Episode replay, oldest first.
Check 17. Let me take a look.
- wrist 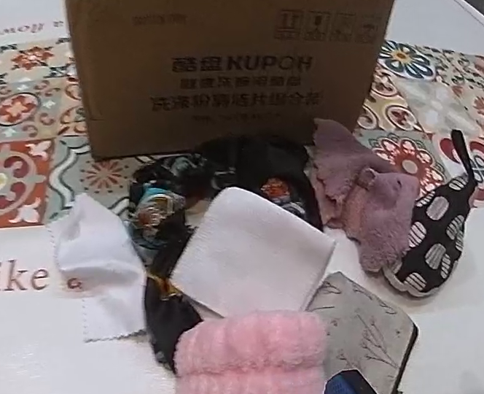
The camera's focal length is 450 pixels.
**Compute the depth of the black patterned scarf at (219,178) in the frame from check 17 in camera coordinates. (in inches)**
12.6 inches

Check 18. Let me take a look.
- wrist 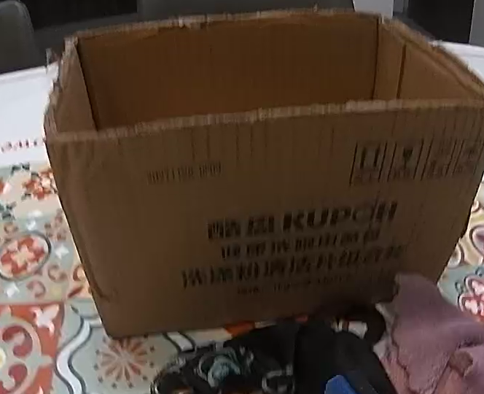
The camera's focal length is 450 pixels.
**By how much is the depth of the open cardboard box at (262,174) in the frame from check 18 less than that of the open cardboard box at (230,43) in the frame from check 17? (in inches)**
3.8 inches

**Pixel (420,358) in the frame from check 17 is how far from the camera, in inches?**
11.0 inches

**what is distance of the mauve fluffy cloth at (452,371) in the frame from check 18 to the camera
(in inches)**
8.8 inches

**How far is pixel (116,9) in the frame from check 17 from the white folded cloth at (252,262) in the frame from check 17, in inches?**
7.1 inches

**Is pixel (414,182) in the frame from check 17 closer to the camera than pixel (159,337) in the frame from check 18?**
No

